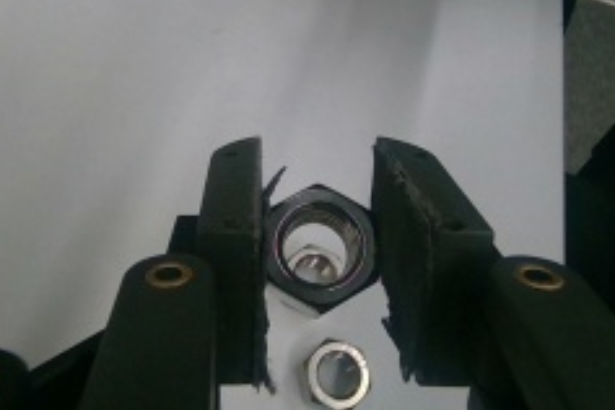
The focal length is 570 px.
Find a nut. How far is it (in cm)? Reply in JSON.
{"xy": [336, 367], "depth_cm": 18.7}
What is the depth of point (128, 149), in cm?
21.7
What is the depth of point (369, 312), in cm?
20.3
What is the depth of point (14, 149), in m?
0.21
